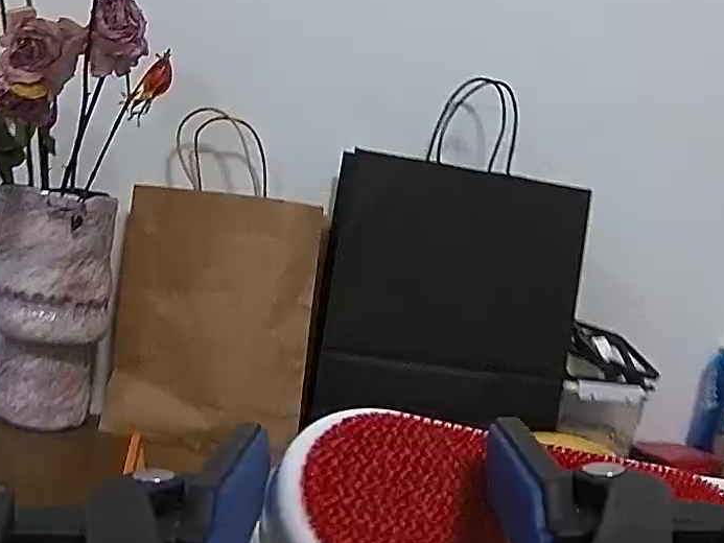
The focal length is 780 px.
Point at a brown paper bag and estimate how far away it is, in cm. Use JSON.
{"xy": [215, 270], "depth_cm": 78.2}
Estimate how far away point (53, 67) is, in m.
0.613
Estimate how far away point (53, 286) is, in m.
0.699
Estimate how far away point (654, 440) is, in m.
0.937
